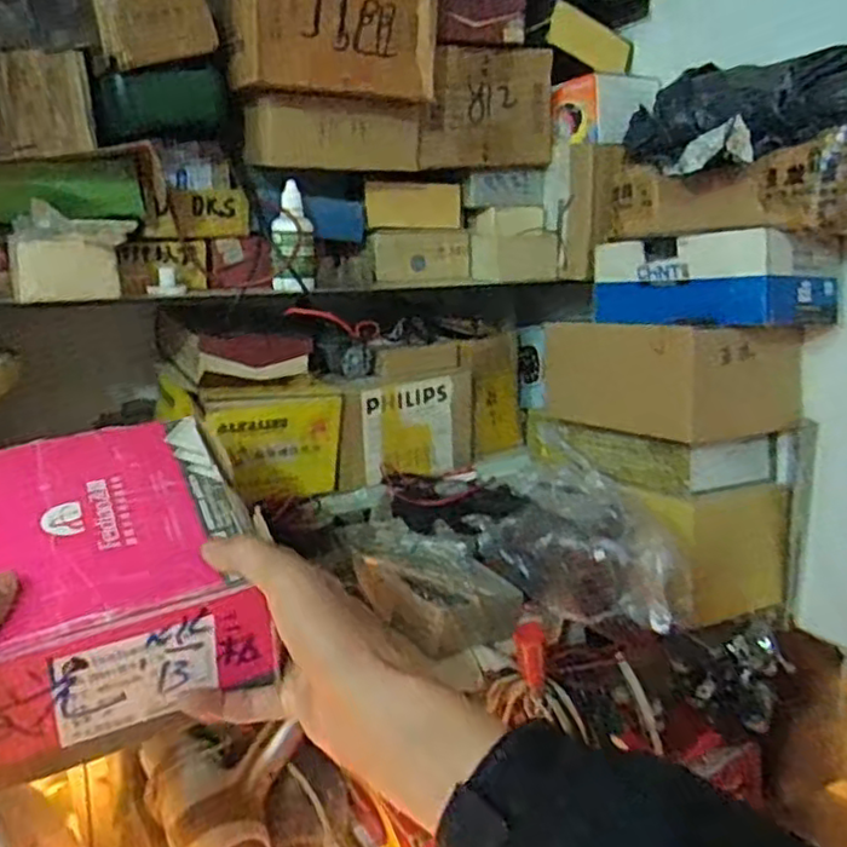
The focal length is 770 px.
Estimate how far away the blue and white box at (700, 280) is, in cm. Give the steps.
Endpoints: (593, 275), (838, 280)
Real size ≈ 21.8 cm
Apparent size = √((838 - 593)² + (280 - 275)²) = 245 px
Depth = focal length × real size / apparent size = 770 × 21.8 / 245 = 68.5 cm
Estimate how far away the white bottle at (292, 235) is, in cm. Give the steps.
Endpoints: (289, 178), (294, 291)
Real size ≈ 9.7 cm
Apparent size = √((294 - 289)² + (291 - 178)²) = 113 px
Depth = focal length × real size / apparent size = 770 × 9.7 / 113 = 66.1 cm
